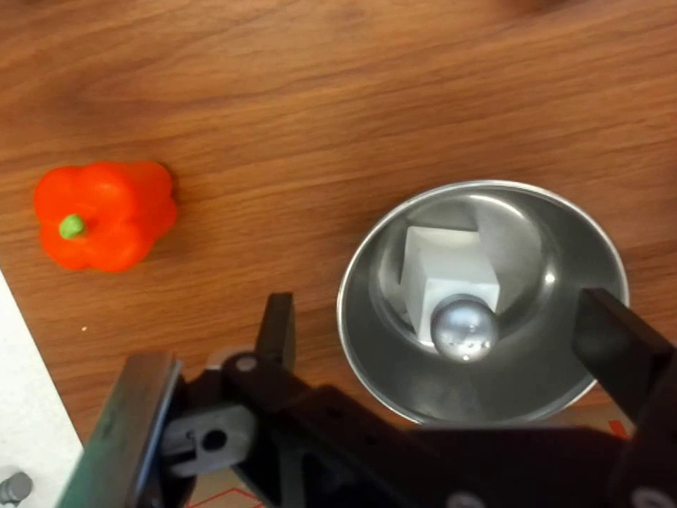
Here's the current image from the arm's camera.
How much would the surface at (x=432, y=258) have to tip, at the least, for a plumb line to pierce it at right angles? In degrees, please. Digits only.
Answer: 89
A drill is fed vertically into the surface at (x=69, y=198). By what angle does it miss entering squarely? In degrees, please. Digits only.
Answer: 27
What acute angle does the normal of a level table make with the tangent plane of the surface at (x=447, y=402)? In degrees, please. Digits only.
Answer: 24
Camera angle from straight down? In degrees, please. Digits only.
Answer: 21
